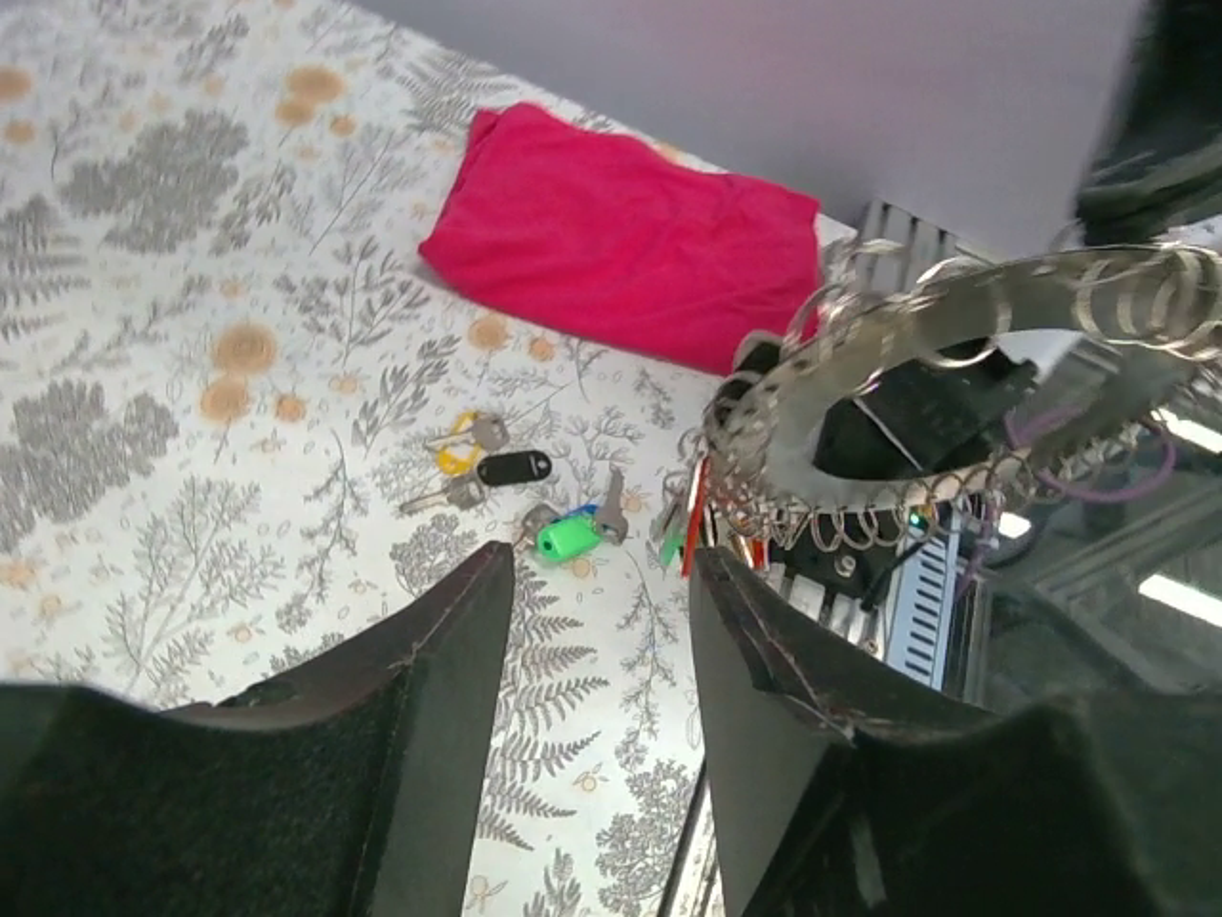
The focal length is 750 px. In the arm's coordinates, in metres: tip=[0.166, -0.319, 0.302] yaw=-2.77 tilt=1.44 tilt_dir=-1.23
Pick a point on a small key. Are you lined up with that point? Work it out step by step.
Small key: at (464, 491)
Spot straight below the gripper: (476, 791)
Offset right in the picture ≈ -0.025 m
Offset up in the picture ≈ 0.174 m
Picture right, in the arm's axes = (cos(yaw), sin(yaw)) = (cos(-2.77), sin(-2.77)) = (-0.932, -0.363)
Picture up, in the arm's axes = (-sin(yaw), cos(yaw)) = (0.363, -0.932)
Move = offset right × picture right + offset up × picture up = -0.025 × (-0.932, -0.363) + 0.174 × (0.363, -0.932) = (0.086, -0.153) m
Target = tip + move = (0.166, -0.319) + (0.086, -0.153) = (0.252, -0.472) m
Distance to move = √(0.086² + (-0.153)²) = 0.176 m
Lined up (within 0.02 m)? 0.176 ≥ 0.02, so no
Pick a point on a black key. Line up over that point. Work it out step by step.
Black key: at (503, 469)
Spot straight below the gripper: (476, 791)
Offset right in the picture ≈ -0.003 m
Offset up in the picture ≈ 0.191 m
Picture right, in the arm's axes = (cos(yaw), sin(yaw)) = (cos(-2.77), sin(-2.77)) = (-0.932, -0.363)
Picture up, in the arm's axes = (-sin(yaw), cos(yaw)) = (0.363, -0.932)
Move = offset right × picture right + offset up × picture up = -0.003 × (-0.932, -0.363) + 0.191 × (0.363, -0.932) = (0.072, -0.177) m
Target = tip + move = (0.166, -0.319) + (0.072, -0.177) = (0.238, -0.496) m
Distance to move = √(0.072² + (-0.177)²) = 0.191 m
Lined up to begin with (within 0.02 m)? 0.191 ≥ 0.02, so no
